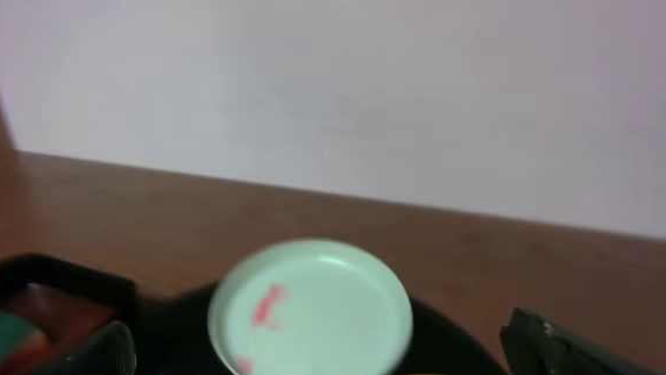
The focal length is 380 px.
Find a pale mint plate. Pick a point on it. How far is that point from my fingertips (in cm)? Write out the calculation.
Where the fingertips would meet: at (307, 346), depth ≈ 9.5 cm
Pale mint plate: at (310, 315), depth ≈ 37.5 cm
Ahead = object depth − fingertip depth = 37.5 − 9.5 = 28.0 cm
Right of the fingertips ≈ 0.2 cm
Down from the fingertips ≈ 7.1 cm
Distance = √(ahead² + right² + down²) = √(28.0² + 0.2² + 7.1²) = 28.9 cm
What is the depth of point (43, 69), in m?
0.767
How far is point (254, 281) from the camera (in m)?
0.408
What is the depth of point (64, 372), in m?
0.071
